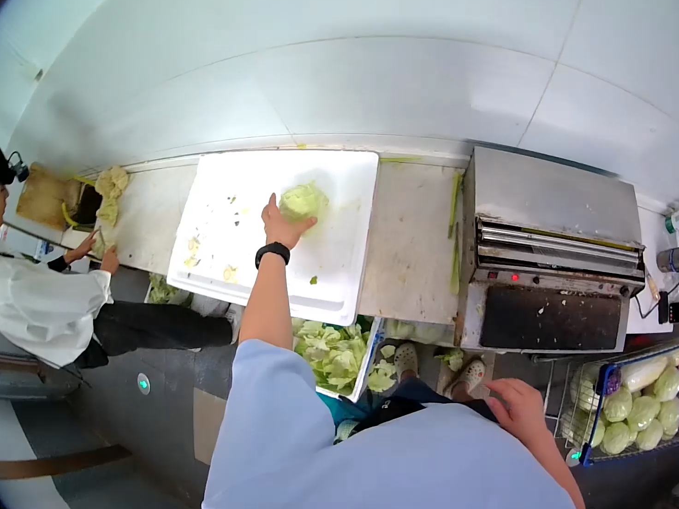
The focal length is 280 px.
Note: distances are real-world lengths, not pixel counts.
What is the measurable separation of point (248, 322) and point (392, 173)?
547 millimetres

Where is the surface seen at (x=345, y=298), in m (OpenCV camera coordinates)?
(0.013, 0.102, 0.660)

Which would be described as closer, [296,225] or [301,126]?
[296,225]

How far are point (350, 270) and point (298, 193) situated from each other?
0.221 meters

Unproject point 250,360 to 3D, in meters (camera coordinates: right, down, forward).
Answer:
(-0.115, 0.136, 0.334)

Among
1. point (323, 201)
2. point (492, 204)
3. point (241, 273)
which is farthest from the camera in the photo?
point (241, 273)

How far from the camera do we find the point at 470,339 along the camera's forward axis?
0.527m

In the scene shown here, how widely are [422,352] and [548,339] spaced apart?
0.945 m

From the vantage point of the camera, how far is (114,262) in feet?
2.906

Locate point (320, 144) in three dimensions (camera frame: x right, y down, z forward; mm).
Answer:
(-57, -308, 758)

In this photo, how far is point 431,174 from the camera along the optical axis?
72.9 centimetres

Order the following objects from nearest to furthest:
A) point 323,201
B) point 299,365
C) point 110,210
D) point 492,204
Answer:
point 299,365, point 492,204, point 323,201, point 110,210

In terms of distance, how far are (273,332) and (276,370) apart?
11.4 centimetres

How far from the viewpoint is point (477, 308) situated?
0.532 metres

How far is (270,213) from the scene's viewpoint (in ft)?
2.051

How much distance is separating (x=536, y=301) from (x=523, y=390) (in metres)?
0.226

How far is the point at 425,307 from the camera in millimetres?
662

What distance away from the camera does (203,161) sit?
840 millimetres

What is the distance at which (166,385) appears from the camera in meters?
1.707

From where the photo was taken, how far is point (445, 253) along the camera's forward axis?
0.676 m

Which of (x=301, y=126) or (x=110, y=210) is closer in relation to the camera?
(x=301, y=126)

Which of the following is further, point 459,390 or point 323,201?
point 459,390

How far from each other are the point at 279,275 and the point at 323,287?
7.70 inches
